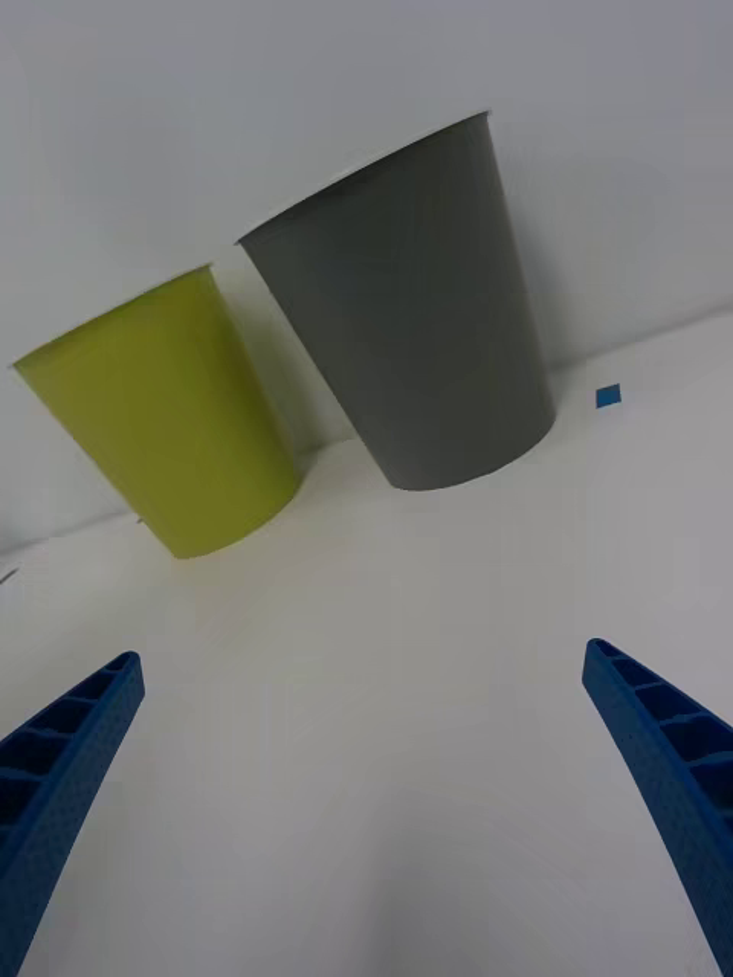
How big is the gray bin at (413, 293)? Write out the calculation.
True span ≈ 23.0 cm
Edge pixels: (359, 172), (512, 460)
Apparent span = sqrt((512 - 359)^2 + (460 - 172)^2) = 326 px
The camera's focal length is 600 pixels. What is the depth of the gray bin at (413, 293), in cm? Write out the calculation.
Depth = focal length * true span / apparent span = 600 * 23.0 / 326 = 42.3 cm
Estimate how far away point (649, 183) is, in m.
0.495
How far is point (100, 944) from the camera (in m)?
0.249
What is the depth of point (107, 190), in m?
0.597
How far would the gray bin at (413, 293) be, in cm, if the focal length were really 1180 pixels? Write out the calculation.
Depth = focal length * true span / apparent span = 1180 * 23.0 / 326 = 83.3 cm
